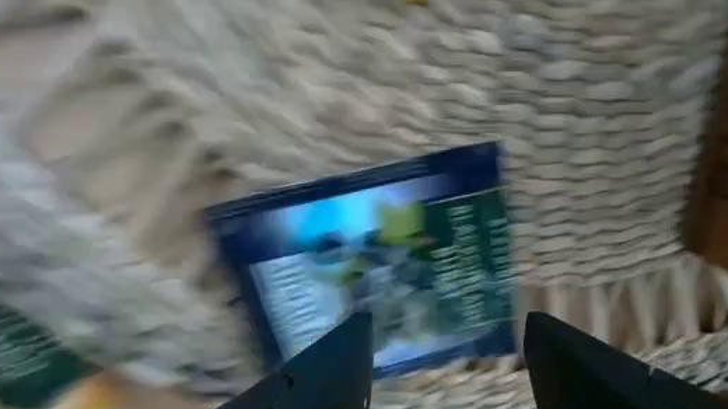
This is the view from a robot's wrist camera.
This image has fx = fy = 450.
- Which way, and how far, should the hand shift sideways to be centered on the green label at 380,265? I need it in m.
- Just about 0.020 m left.
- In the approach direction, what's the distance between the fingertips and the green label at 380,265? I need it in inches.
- Approx. 0.8 in.
